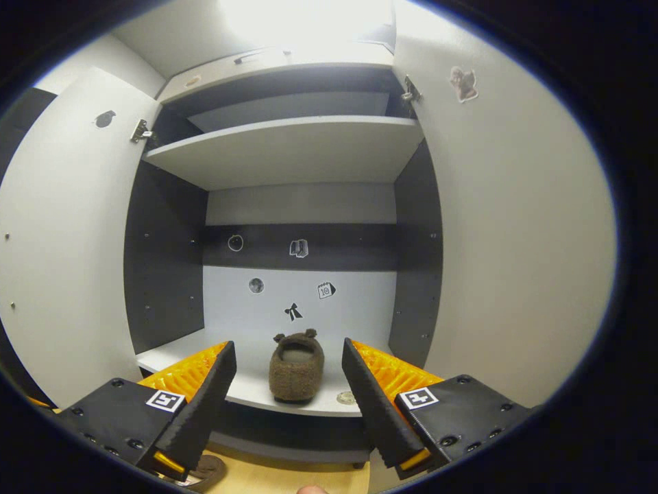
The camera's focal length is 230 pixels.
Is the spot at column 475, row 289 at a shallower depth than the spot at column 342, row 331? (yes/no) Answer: Yes
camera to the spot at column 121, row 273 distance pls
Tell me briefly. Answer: Looks like 23.7 cm.
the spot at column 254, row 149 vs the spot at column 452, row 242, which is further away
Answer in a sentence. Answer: That would be the spot at column 254, row 149.
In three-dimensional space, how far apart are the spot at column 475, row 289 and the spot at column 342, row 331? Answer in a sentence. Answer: It comes to 38.7 cm.
